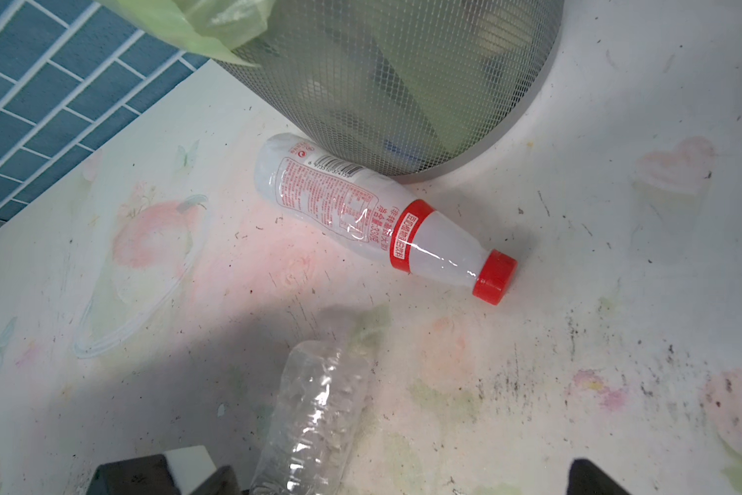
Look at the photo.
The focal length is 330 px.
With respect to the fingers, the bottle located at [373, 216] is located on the left.
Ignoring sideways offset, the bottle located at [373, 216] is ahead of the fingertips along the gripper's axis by 152 mm.
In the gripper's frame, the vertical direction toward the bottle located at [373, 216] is up.
